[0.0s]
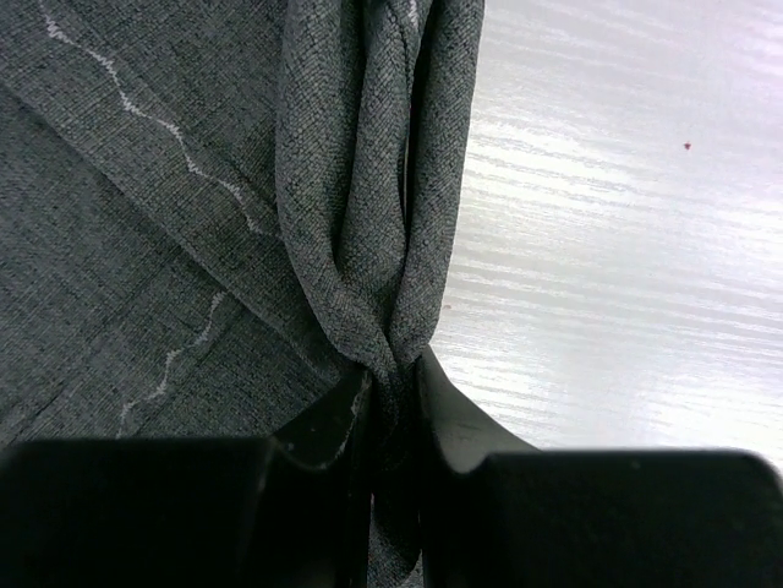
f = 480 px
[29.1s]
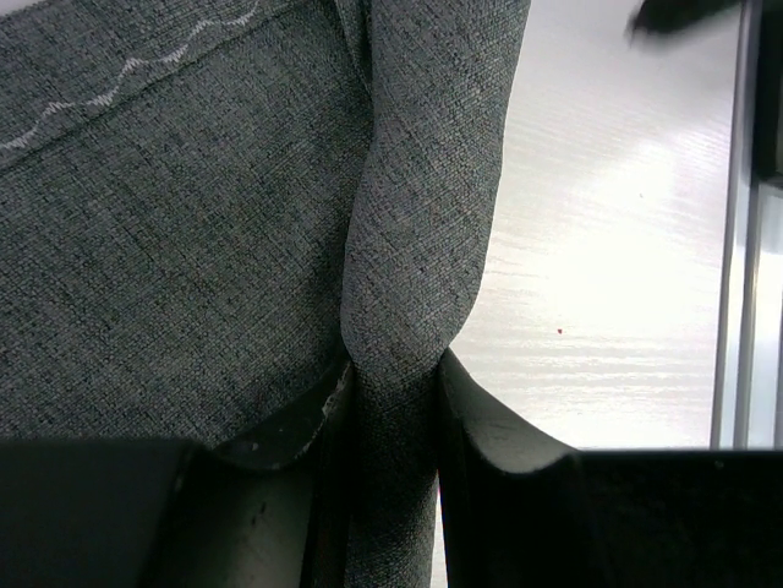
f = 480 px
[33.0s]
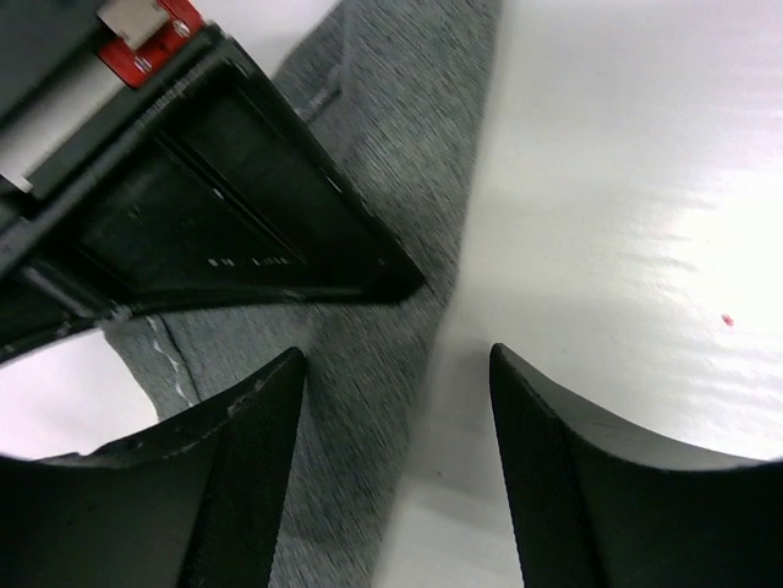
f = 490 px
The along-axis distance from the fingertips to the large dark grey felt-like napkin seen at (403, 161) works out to 2.2 inches.
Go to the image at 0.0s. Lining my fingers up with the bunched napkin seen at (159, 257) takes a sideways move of 2.7 inches to the left.
